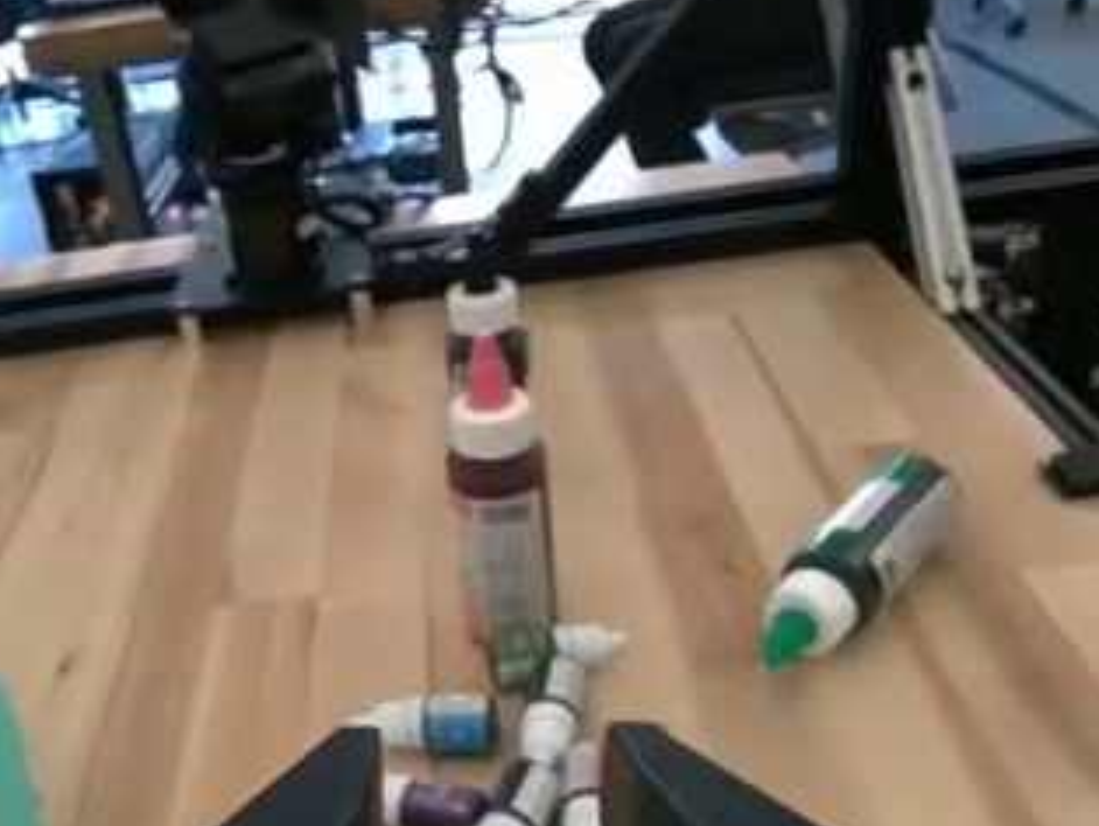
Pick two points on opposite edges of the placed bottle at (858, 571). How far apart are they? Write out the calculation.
Physical size ≈ 3.3 cm
Edges: (815, 532), (888, 598)
Size in pixels = √((888 − 815)² + (598 − 532)²) = 98 px
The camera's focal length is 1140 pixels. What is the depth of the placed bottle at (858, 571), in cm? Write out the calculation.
Depth = focal length × physical size / size in pixels = 1140 × 3.3 / 98 = 38.4 cm
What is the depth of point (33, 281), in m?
0.818
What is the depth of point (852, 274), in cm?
64.5
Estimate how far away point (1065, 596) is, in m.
0.402
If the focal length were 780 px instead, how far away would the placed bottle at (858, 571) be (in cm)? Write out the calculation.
Depth = focal length × physical size / size in pixels = 780 × 3.3 / 98 = 26.3 cm
